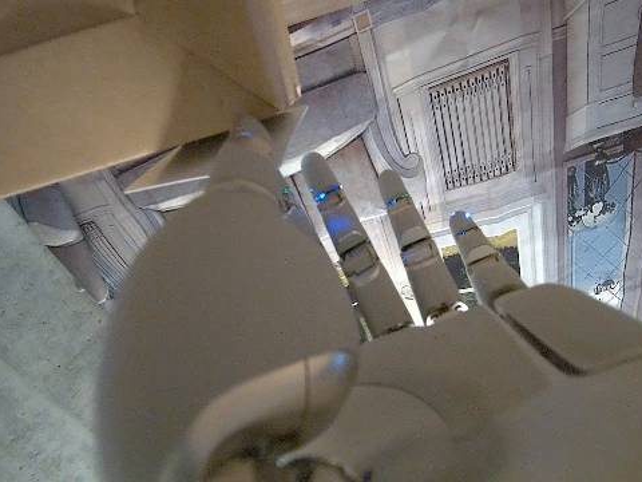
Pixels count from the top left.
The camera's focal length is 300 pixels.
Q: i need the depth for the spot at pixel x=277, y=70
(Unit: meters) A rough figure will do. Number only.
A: 0.13
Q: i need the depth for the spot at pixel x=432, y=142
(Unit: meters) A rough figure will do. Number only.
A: 0.56
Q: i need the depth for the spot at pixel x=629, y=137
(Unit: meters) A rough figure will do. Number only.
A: 0.50
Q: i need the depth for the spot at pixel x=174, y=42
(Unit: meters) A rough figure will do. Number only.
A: 0.12
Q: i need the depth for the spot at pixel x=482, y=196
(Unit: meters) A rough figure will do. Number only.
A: 0.58
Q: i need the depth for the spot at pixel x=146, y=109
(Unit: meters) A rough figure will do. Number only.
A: 0.13
